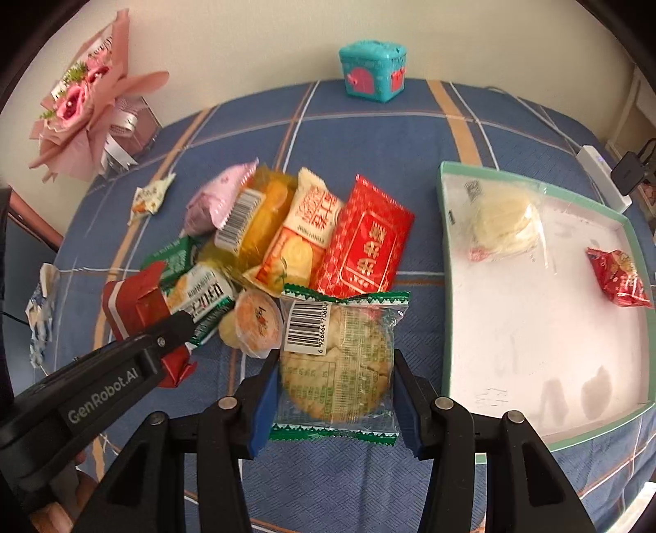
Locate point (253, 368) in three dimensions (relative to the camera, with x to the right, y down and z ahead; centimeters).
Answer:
(-6.0, 6.0, 17.9)

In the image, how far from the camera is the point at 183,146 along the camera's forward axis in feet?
1.055

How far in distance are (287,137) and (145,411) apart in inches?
13.57

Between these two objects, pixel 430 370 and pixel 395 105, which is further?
pixel 395 105

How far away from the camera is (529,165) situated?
20.8 centimetres

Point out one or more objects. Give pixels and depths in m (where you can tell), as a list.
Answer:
- teal toy box [373, 70]
- jelly cup [255, 325]: 0.163 m
- pink flower bouquet [77, 111]
- yellow packet [263, 218]: 0.178 m
- green-rimmed white tray [444, 263]
- red patterned packet [366, 241]: 0.176 m

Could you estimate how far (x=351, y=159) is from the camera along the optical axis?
0.779 ft

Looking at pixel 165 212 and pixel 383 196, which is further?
pixel 165 212

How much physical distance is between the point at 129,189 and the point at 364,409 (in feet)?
1.620

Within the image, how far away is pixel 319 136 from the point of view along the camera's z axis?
0.855 ft

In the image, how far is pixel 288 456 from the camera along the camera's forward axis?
5.92 inches

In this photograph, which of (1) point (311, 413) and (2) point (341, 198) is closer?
(1) point (311, 413)

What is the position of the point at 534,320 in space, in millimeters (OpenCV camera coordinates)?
(163, 25, 154)

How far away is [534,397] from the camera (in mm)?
134

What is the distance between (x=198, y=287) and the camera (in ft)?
0.601

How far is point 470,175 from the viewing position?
0.186m

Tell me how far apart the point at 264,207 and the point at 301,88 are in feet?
1.055

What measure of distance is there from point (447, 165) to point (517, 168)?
12.0 centimetres
